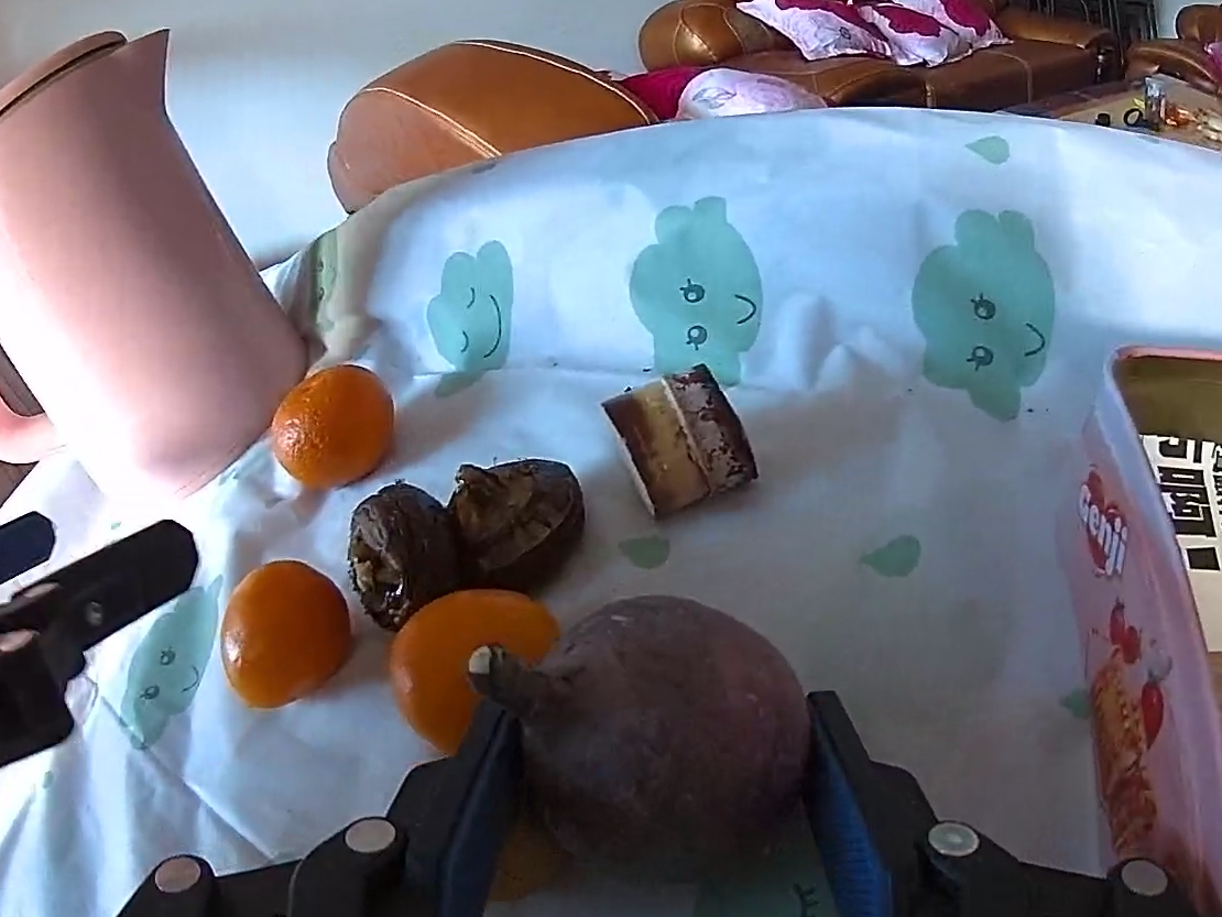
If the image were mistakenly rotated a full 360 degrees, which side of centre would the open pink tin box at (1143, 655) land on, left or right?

Right

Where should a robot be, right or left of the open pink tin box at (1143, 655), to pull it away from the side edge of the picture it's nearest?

Left

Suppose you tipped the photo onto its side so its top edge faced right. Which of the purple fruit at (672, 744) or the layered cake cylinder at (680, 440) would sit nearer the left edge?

The purple fruit

